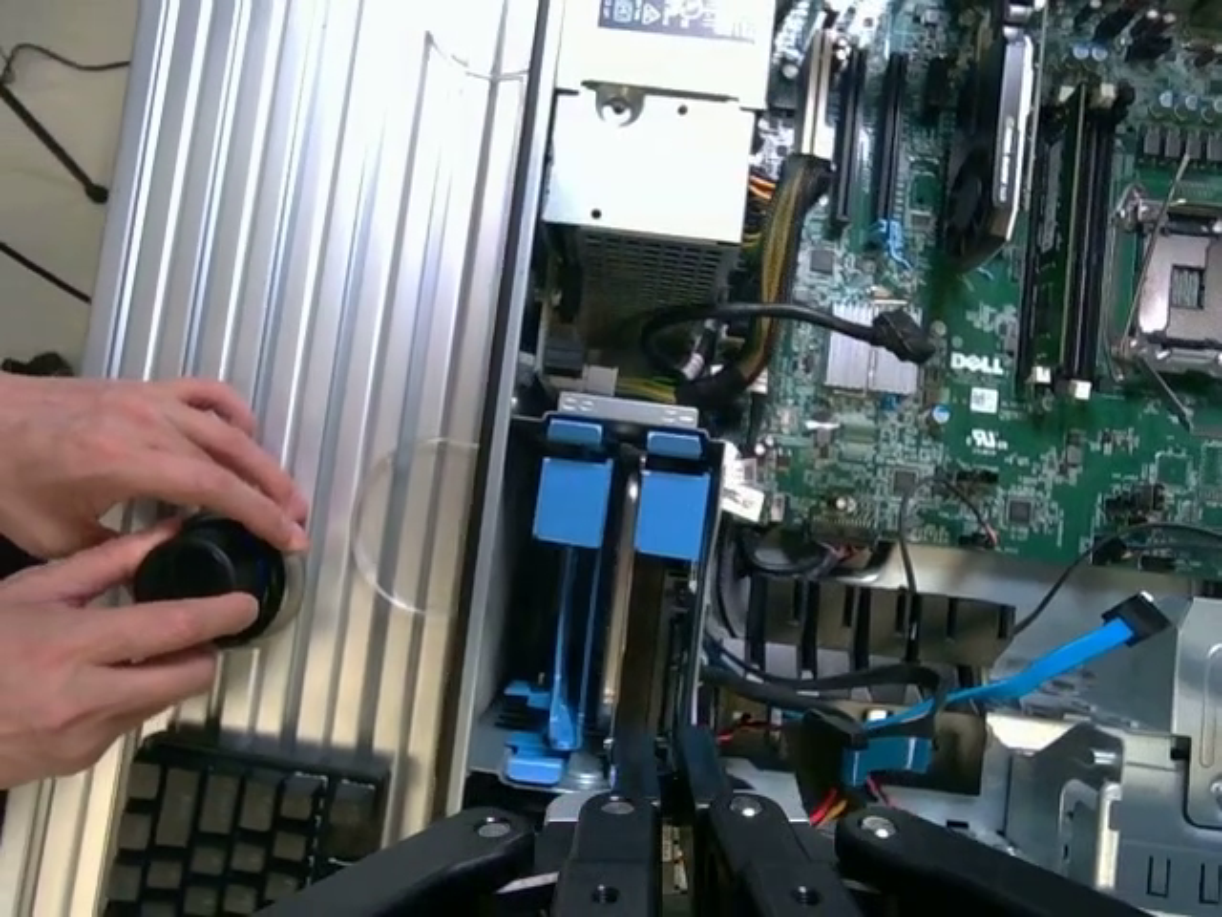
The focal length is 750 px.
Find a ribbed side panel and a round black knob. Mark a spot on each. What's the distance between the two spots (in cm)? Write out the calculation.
Ribbed side panel: at (344, 383), depth ≈ 40.5 cm
Round black knob: at (214, 574), depth ≈ 34.4 cm
Offset in the image plane ≈ 10.3 cm
Depth offset = 40.5 - 34.4 = 6.1 cm
Straight-line distance = √(offset in the image plane² + depth offset²) = √(10.3² + 6.1²) = 12.0 cm
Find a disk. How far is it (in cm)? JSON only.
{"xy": [671, 520], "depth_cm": 23.6}
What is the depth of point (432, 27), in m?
0.415
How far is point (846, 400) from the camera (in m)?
0.374
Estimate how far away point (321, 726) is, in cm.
39.1
